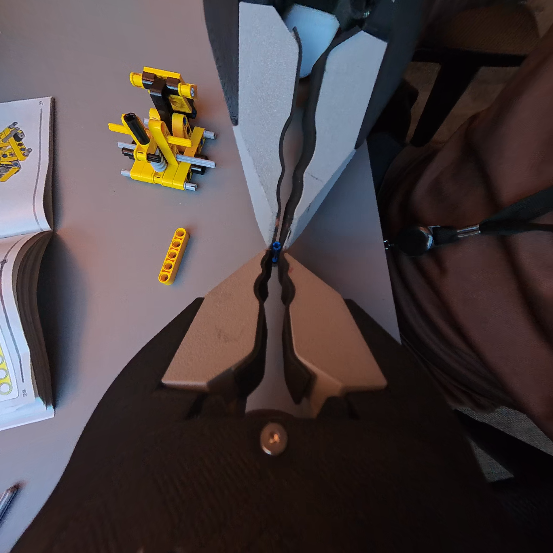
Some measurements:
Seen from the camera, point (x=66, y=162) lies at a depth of 17.6 centimeters.
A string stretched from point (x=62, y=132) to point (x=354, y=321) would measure 25.5 centimeters.
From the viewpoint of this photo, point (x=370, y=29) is 9.7 centimeters away.
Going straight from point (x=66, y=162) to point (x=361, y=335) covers 23.7 centimeters.
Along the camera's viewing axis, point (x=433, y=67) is 114.7 centimeters out.
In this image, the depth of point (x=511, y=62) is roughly 30.6 centimeters.
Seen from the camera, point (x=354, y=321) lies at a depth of 8.4 centimeters.
